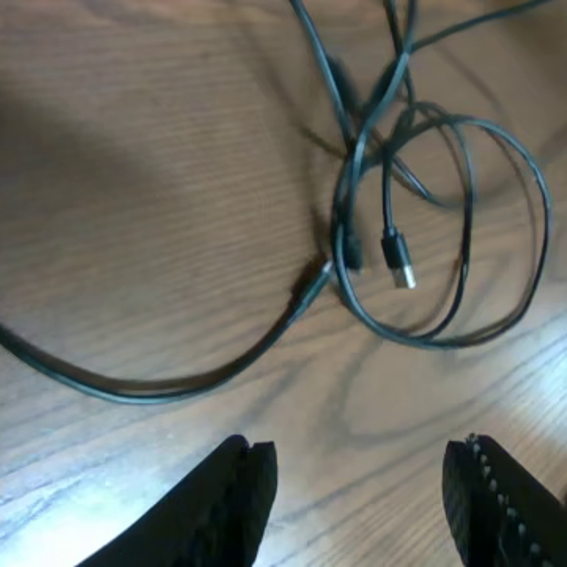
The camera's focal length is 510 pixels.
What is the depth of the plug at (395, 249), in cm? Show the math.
Real size ≈ 3.7 cm
Edges: (389, 229), (407, 288)
Size in pixels = sqrt((407 - 389)^2 + (288 - 229)^2) = 62 px
Depth = focal length * real size / size in pixels = 510 * 3.7 / 62 = 30.4 cm
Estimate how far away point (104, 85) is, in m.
0.23
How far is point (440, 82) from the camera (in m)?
0.36
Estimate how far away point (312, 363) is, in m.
0.27
